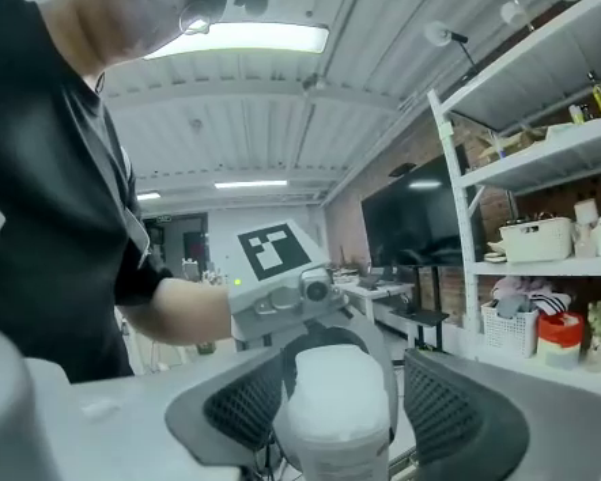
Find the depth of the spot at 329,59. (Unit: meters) Looks like 1.4 m.
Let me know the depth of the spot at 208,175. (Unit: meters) The spot at 208,175 sits about 3.4 m away.
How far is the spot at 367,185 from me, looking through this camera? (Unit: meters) About 2.8 m.
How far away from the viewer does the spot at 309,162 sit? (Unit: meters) That's 3.4 m.
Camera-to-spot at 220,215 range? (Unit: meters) The depth is 4.7 m.
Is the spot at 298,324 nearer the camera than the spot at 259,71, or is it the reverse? The spot at 298,324 sits closer.
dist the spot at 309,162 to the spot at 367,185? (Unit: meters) Approximately 1.1 m.
